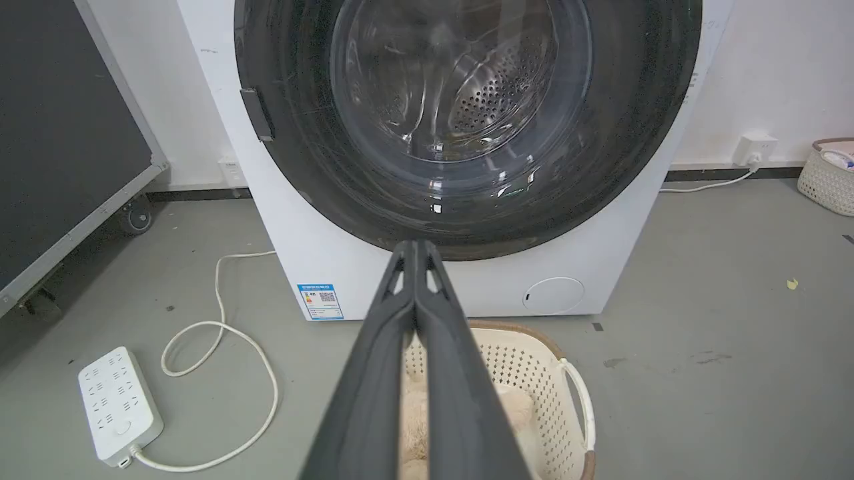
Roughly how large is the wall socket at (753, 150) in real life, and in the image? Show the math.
Real size ≈ 10.2 cm
Edges: (747, 165), (762, 133)
Apparent size = √((762 − 747)² + (165 − 133)²) = 35 px
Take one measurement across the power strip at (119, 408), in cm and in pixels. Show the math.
Real size ≈ 11.1 cm
Edges: (89, 421), (150, 395)
Apparent size = √((150 − 89)² + (421 − 395)²) = 66 px
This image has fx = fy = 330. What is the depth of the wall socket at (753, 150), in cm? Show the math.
Distance from the camera = focal length × real size ÷ apparent size = 330 × 10.2 ÷ 35 = 96.2 cm
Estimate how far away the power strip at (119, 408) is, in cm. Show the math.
Distance from the camera = focal length × real size ÷ apparent size = 330 × 11.1 ÷ 66 = 55.5 cm
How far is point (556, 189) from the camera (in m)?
0.428
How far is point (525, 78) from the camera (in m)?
0.417
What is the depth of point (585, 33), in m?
0.360
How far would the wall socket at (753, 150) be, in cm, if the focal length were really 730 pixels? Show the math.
Distance from the camera = focal length × real size ÷ apparent size = 730 × 10.2 ÷ 35 = 212.7 cm
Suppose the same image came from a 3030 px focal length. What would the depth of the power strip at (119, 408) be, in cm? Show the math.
Distance from the camera = focal length × real size ÷ apparent size = 3030 × 11.1 ÷ 66 = 509.6 cm
